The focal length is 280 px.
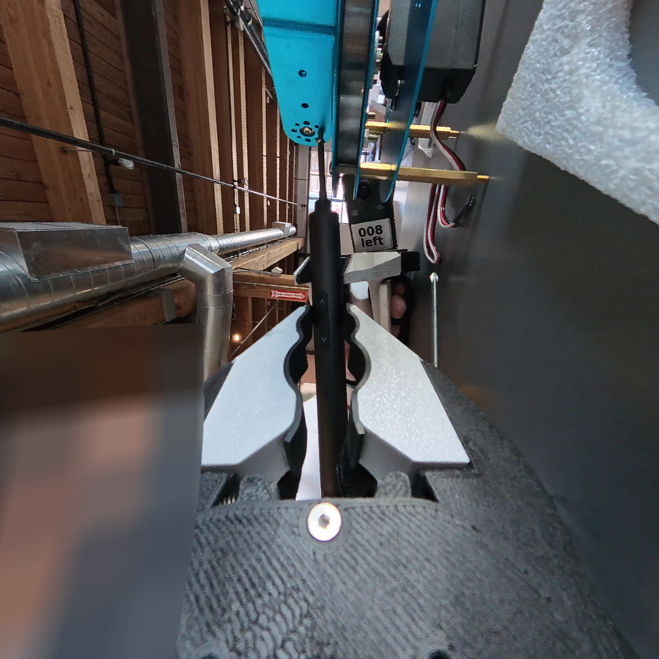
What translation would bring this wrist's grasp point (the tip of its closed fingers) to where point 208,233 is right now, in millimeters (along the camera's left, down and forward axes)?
(1792, -1404, 3945)

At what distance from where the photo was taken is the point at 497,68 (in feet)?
0.448

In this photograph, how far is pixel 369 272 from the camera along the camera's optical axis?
0.161 metres

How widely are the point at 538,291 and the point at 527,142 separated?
0.046 meters

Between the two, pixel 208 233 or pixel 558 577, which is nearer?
pixel 558 577

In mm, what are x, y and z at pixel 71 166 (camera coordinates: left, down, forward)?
(1816, -1147, 1946)

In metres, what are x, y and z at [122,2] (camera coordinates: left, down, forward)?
(1.823, -2.869, 2.429)

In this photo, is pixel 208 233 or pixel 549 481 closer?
pixel 549 481

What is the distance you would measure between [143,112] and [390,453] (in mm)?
3880

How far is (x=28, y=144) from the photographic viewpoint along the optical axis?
188.4 centimetres

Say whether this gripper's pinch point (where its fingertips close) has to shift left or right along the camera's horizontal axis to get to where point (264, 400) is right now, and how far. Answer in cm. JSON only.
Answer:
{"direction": "left", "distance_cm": 1.7}

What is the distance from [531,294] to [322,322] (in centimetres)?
9.0

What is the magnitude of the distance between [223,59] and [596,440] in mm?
5711

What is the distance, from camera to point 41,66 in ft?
5.738

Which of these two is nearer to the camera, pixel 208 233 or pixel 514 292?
pixel 514 292

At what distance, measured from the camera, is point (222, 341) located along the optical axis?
300.2 centimetres

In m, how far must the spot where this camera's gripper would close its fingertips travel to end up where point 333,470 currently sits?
0.087

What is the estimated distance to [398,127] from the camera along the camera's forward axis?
0.116 meters

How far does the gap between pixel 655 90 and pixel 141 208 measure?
377.8 centimetres

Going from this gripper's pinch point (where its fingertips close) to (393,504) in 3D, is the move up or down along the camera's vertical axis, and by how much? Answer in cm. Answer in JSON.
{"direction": "down", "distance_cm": 4.6}

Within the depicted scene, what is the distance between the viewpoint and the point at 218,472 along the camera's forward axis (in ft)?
0.205

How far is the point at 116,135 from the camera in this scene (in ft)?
8.416

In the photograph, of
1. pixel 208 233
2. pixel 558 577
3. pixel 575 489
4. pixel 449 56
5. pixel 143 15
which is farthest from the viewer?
pixel 208 233

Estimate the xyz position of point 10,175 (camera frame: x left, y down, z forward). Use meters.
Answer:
(2.074, -1.002, 1.799)

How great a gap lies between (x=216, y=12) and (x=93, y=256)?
440.7 centimetres

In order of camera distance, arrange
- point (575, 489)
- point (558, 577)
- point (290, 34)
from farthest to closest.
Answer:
1. point (290, 34)
2. point (575, 489)
3. point (558, 577)

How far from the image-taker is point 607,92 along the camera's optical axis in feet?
0.208
